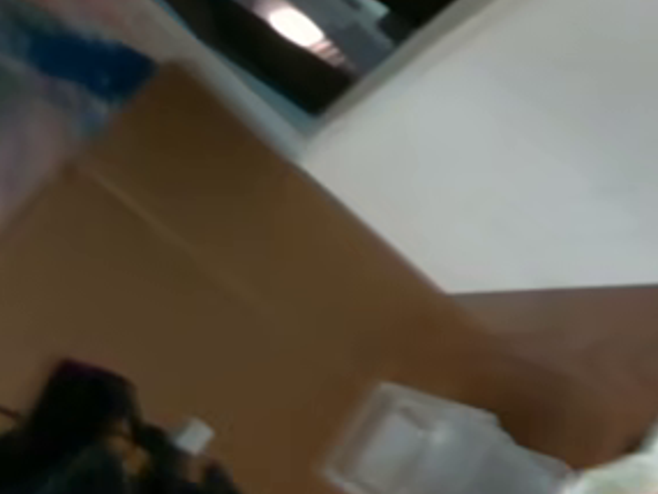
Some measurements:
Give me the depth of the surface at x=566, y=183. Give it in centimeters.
75.8
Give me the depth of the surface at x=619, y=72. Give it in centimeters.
56.9
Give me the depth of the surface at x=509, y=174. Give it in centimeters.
83.0
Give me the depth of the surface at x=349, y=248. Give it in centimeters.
130.5
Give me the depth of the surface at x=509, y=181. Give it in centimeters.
84.5
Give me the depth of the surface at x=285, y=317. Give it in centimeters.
126.2
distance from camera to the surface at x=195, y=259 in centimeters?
123.0
